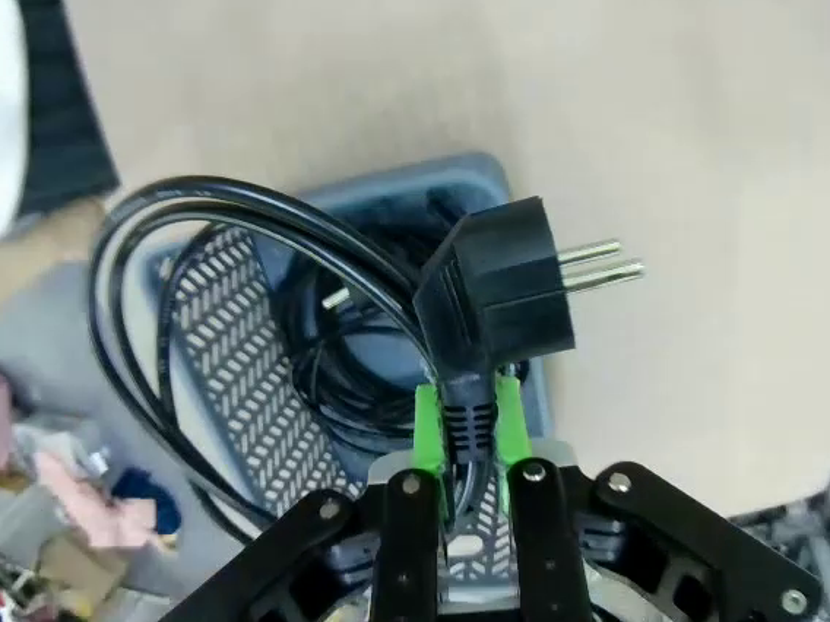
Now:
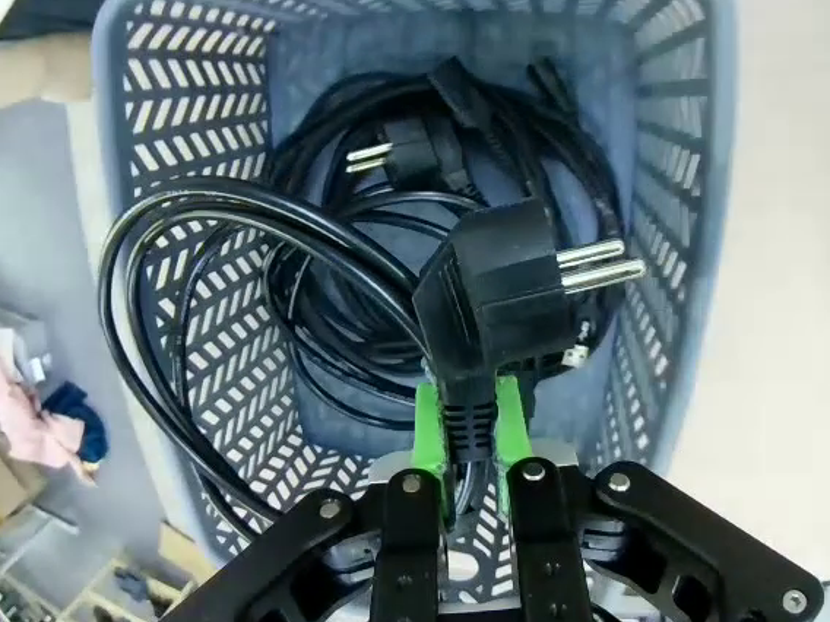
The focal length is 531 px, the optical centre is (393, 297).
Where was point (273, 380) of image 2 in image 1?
[314, 445]
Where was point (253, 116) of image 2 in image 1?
[252, 276]
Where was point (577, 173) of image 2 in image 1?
hidden
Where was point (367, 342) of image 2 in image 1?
[373, 406]
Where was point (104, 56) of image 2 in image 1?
[152, 292]
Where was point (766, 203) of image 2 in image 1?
[628, 247]
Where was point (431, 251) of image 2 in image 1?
[398, 338]
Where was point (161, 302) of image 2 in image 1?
[231, 423]
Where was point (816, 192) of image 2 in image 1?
[669, 226]
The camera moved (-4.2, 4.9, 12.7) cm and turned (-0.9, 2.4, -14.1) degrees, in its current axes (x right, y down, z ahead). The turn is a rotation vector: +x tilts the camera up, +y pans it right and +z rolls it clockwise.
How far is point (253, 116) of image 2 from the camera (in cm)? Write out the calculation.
Match in image 1: (252, 276)
Lens distortion: too large to triangulate
Estimated depth ≈ 27.5 cm
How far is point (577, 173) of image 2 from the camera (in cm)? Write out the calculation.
Match in image 1: hidden, so can't triangulate
Estimated depth ≈ 23.8 cm
